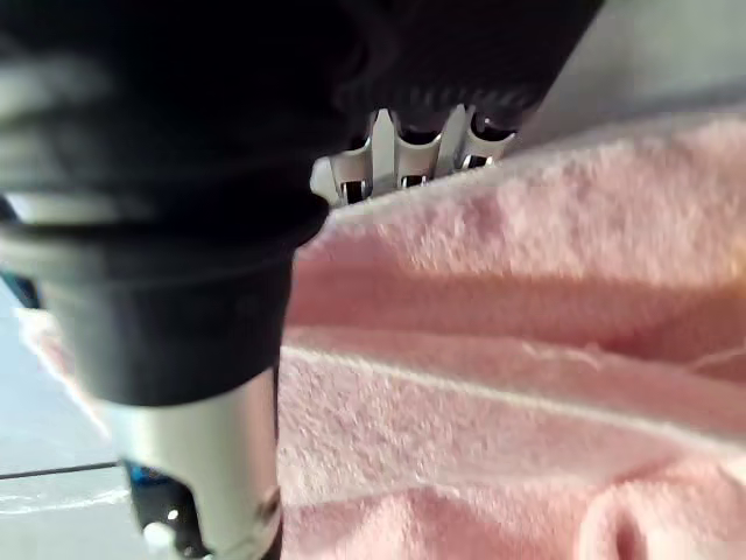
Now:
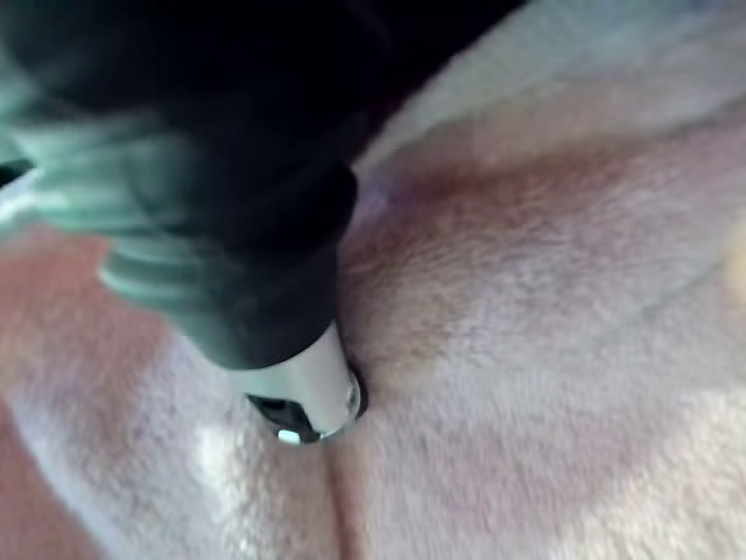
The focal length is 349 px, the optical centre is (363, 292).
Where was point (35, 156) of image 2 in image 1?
out of view
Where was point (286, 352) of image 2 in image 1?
on the gripper
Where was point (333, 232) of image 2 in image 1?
on the gripper
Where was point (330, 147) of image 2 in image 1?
on the gripper
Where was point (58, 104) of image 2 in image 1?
on the gripper
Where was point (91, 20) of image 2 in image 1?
on the gripper
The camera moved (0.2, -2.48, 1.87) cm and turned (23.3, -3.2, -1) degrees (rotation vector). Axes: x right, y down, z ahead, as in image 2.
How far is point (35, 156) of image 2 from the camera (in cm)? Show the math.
Match in image 1: out of view, so can't triangulate
Depth: about 4.5 cm
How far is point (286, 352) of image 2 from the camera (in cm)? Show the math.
Match in image 1: it moves with the camera, so can't triangulate
Depth: about 7.0 cm
